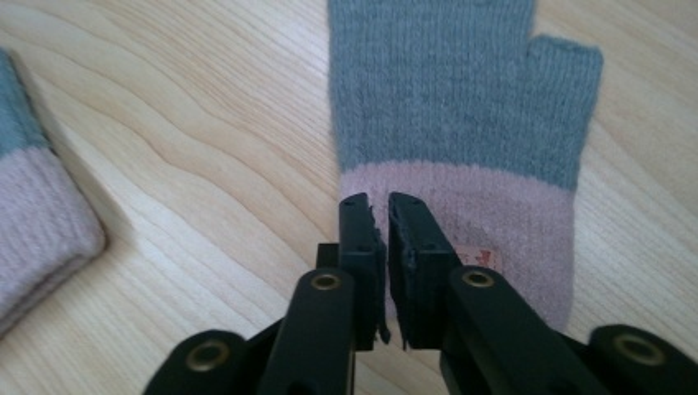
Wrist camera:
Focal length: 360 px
<question>I'm trying to tell which is farther from the camera, the spot at pixel (338, 22) or the spot at pixel (575, 195).</question>
<answer>the spot at pixel (338, 22)</answer>
<question>how far behind the spot at pixel (517, 277), depth-wise, is the spot at pixel (697, 259), in cm?</question>
<answer>2.2 cm</answer>
<question>From the camera's point of view, is the spot at pixel (297, 60) more than 7 cm away?</question>
<answer>yes</answer>
